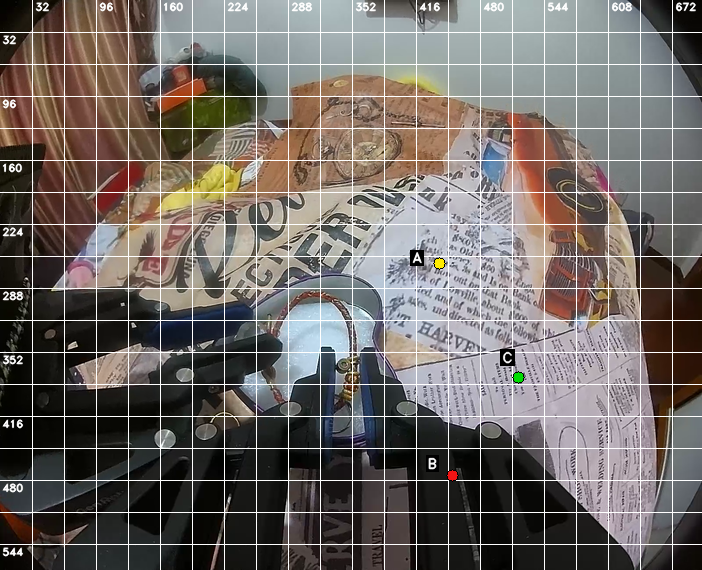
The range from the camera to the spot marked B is 5 centimetres.
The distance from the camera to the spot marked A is 20 centimetres.
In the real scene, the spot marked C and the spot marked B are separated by 12 centimetres, point to point.
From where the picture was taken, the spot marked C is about 14 centimetres away.
